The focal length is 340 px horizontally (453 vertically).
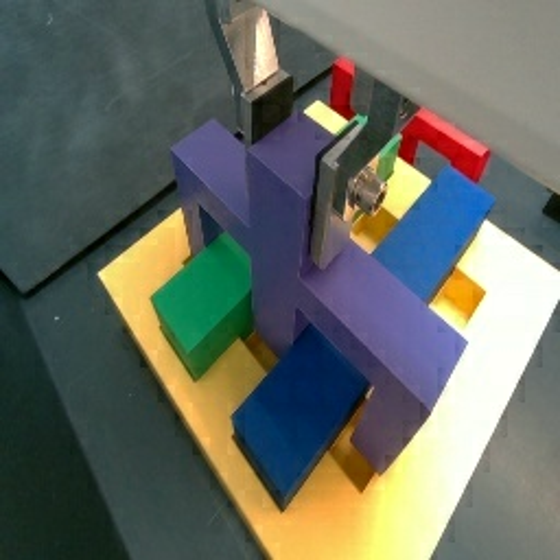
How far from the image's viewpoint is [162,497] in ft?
0.726

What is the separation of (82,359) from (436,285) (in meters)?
0.260

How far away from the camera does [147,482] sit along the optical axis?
226mm

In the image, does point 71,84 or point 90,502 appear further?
point 71,84

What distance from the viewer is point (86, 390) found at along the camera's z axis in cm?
25.7

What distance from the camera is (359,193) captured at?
0.374 feet

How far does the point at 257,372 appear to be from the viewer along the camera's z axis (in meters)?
0.204

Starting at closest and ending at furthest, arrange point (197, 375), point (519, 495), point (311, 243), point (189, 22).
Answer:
point (311, 243)
point (197, 375)
point (519, 495)
point (189, 22)

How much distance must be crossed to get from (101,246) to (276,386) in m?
0.234

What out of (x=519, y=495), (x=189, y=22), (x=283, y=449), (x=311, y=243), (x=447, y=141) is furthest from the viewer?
(x=189, y=22)

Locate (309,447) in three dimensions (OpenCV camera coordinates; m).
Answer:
(0.016, 0.056, 0.155)

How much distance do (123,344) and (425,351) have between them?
0.229 m

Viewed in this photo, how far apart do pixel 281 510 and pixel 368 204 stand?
119 mm

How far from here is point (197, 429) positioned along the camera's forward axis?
18.8cm

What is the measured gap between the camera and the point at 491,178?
35.7 centimetres

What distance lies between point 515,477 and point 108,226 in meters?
0.356

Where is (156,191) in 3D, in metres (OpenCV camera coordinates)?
(-0.117, -0.068, 0.341)

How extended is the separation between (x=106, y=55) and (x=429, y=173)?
0.333 m

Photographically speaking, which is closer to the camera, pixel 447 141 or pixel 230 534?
pixel 230 534

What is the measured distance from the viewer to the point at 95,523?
0.201 m

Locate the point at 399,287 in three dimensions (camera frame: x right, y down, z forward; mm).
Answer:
(54, 2, 146)

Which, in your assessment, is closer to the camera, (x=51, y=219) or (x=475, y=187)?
(x=475, y=187)

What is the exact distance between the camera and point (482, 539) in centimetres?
20.8
